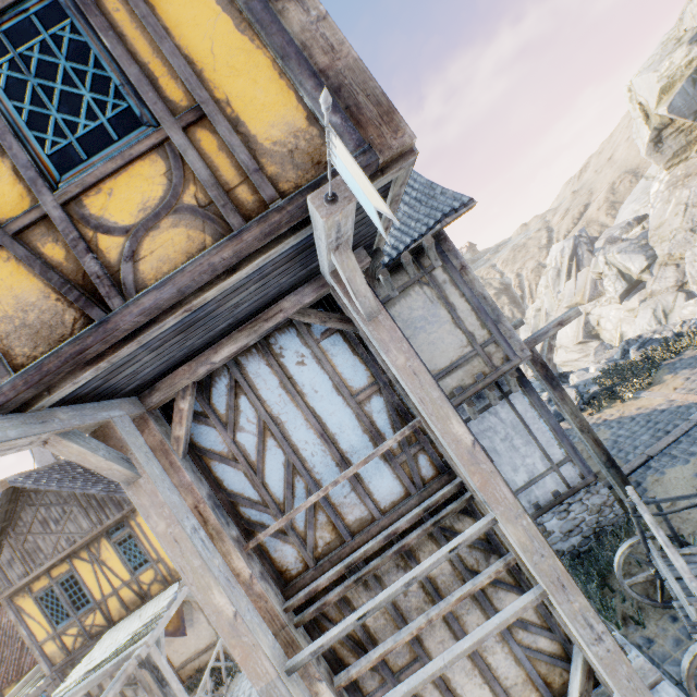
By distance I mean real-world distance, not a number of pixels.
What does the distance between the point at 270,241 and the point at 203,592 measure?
10.6ft

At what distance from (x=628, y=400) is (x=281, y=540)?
37.8 ft

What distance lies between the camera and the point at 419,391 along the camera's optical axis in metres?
3.38

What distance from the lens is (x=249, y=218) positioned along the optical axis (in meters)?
2.51

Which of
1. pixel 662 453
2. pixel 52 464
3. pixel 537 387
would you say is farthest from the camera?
pixel 537 387

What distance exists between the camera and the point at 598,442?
7.20 metres

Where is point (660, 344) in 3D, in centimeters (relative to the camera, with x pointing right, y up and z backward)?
(1083, 13, -1210)

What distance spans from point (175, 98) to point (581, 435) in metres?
8.51

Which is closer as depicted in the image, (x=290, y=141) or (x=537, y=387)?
(x=290, y=141)

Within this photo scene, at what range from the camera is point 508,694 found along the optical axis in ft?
13.8

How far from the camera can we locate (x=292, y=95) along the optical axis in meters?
2.56

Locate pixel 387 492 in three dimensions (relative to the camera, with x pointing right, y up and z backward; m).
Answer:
(0.48, -1.78, -4.29)

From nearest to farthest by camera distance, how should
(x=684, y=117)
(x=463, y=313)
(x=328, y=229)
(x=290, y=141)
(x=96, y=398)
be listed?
(x=328, y=229) < (x=290, y=141) < (x=96, y=398) < (x=463, y=313) < (x=684, y=117)

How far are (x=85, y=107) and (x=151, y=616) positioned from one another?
40.3ft

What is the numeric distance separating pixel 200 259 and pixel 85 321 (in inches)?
36.1

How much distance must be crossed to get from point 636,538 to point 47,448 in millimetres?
7512

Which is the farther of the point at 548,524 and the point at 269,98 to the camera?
the point at 548,524

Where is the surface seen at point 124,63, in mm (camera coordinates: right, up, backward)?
(-1608, 2046, -2504)

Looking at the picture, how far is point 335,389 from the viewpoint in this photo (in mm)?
4340

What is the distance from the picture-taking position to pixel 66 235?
7.96 feet

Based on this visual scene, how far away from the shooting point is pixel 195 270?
2.42 m

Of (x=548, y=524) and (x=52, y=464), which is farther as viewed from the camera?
(x=52, y=464)

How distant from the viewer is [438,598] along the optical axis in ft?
13.8
